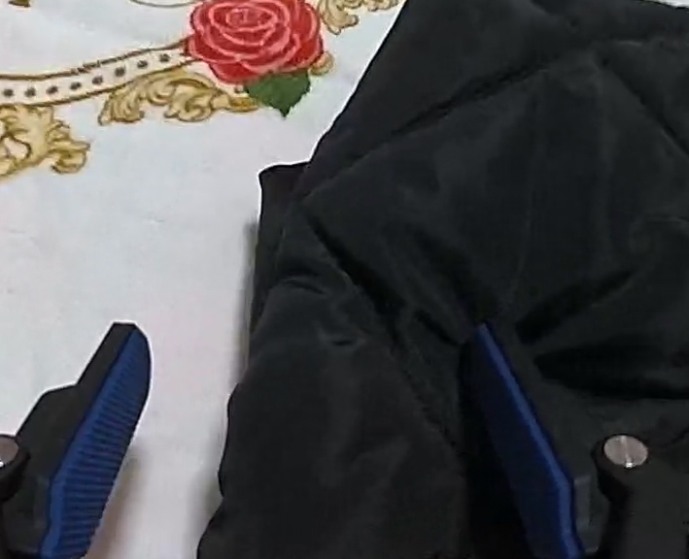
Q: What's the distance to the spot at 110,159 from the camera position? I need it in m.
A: Its depth is about 0.207 m.
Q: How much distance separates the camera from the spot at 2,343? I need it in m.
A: The camera is 0.167 m from the spot at 2,343.
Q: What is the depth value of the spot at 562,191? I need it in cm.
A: Its depth is about 12.2 cm.
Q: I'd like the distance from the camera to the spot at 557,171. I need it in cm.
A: 12.3 cm, roughly.
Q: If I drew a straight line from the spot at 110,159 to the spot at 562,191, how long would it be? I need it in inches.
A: It comes to 6.3 in.
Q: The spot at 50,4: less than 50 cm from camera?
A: yes
